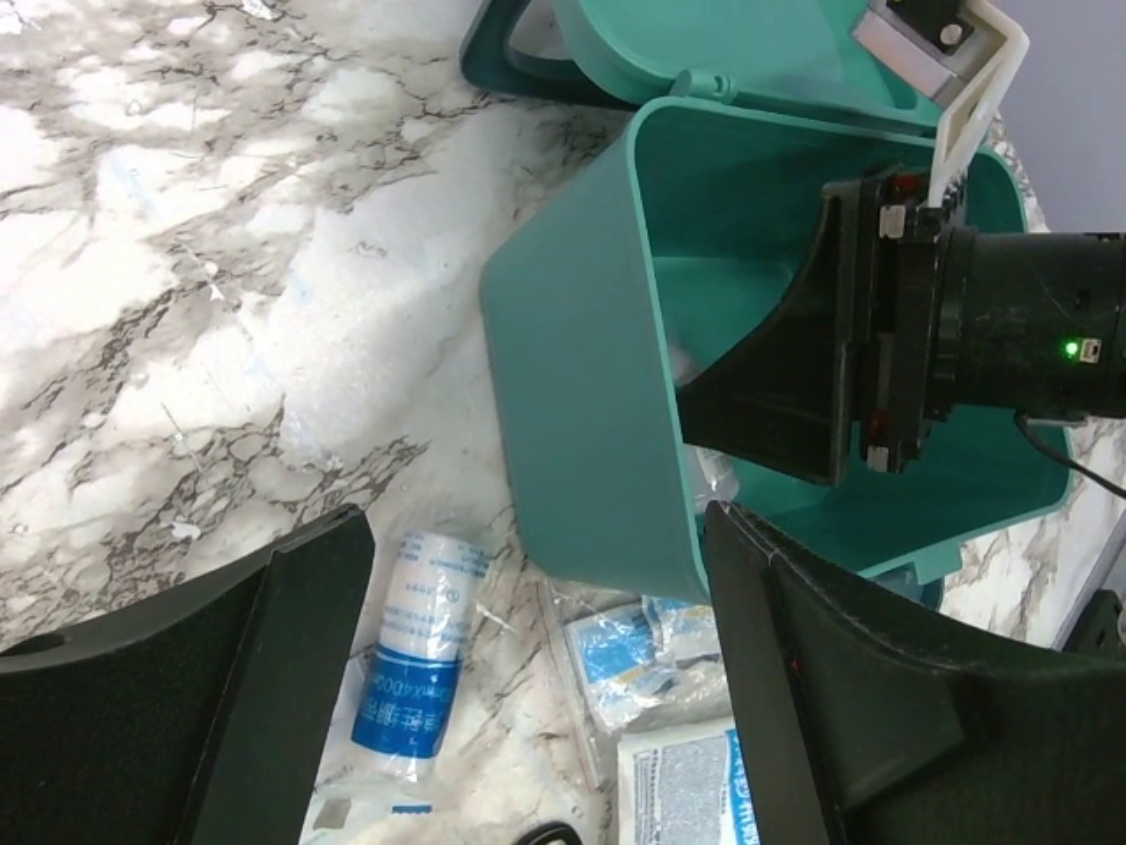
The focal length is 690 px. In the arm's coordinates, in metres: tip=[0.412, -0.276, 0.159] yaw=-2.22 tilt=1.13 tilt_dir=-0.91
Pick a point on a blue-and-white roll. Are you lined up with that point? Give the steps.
Blue-and-white roll: at (409, 661)
Going straight down, the gripper lands at: (376, 537)
Error right in the image ~ 0.005 m
Error up in the image ~ -0.043 m
Image right, in the arm's axes = (cos(yaw), sin(yaw)) = (cos(-2.22), sin(-2.22)) = (-0.605, -0.797)
Image up, in the arm's axes = (-sin(yaw), cos(yaw)) = (0.797, -0.605)
Move = error right * image right + error up * image up = 0.005 * (-0.605, -0.797) + (-0.043) * (0.797, -0.605) = (-0.037, 0.022) m
Target = tip + move = (0.412, -0.276) + (-0.037, 0.022) = (0.375, -0.254) m
Length of the move = sqrt((-0.037)**2 + 0.022**2) = 0.043 m
Lined up (within 0.02 m)? 0.043 >= 0.02, so no
